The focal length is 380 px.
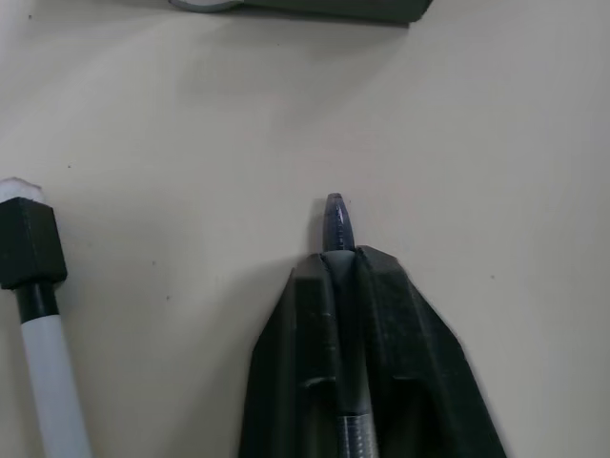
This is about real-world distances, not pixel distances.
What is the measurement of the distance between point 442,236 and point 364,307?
0.05 m

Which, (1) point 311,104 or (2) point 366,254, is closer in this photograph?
(2) point 366,254

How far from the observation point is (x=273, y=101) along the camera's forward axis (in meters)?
0.12

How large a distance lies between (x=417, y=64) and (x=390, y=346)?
97 mm

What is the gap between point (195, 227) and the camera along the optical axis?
111mm

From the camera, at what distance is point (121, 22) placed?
0.13 meters

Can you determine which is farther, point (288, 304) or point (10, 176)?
point (10, 176)

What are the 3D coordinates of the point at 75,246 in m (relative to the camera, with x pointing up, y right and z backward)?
(-0.005, -0.069, -0.112)

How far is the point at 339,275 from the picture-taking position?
9.0 centimetres

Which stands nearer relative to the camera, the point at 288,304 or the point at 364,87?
the point at 288,304

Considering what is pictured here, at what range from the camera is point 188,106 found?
0.12m

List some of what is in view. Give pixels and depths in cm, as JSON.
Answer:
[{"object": "dark grey marker", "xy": [336, 218], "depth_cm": 10.2}]

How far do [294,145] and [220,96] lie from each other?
0.03 meters

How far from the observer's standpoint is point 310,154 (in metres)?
0.12

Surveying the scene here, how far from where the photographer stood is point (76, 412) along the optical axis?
95 millimetres

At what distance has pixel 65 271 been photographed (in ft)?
0.35

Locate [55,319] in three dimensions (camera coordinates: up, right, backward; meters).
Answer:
(-0.024, -0.068, -0.101)

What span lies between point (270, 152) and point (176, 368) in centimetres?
6.8
